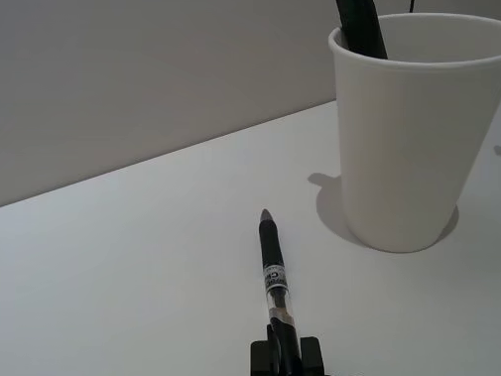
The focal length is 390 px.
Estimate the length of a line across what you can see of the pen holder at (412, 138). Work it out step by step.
Physical size: about 12.9 cm
Opposite edges: (356, 235), (433, 14)
Apparent size = sqrt((433 - 356)^2 + (235 - 14)^2) = 234 px
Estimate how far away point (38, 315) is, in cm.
21.6
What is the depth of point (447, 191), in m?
0.203
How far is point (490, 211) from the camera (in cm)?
25.9
